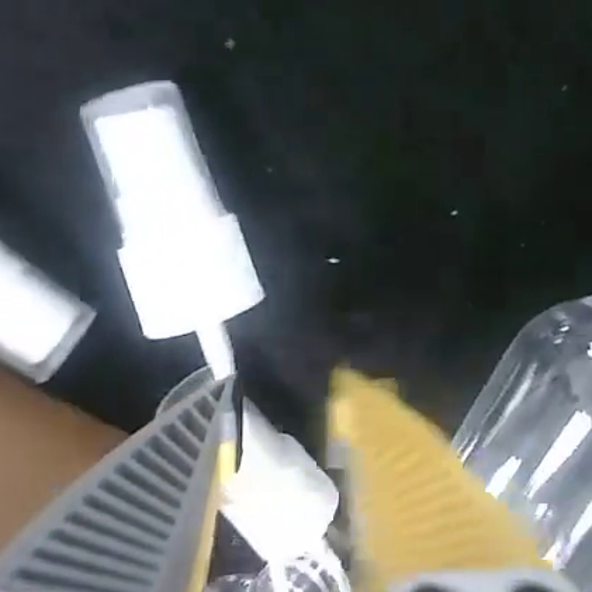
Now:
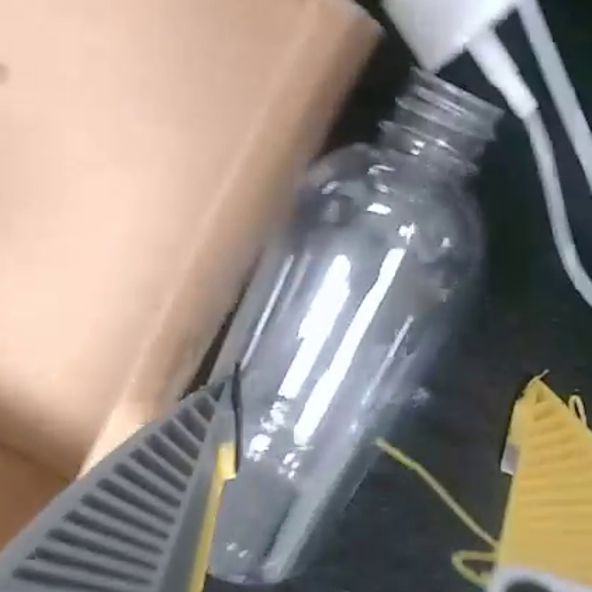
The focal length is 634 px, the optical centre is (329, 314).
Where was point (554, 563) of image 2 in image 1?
on the gripper
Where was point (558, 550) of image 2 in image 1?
on the gripper
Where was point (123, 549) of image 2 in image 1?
on the gripper
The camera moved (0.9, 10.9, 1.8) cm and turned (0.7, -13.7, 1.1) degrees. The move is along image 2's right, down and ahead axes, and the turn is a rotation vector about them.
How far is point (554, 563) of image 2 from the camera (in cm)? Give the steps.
Match in image 1: it moves with the camera, so can't triangulate
Depth ≈ 8.5 cm
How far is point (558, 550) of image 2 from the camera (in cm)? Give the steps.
Match in image 1: it moves with the camera, so can't triangulate
Depth ≈ 8.7 cm
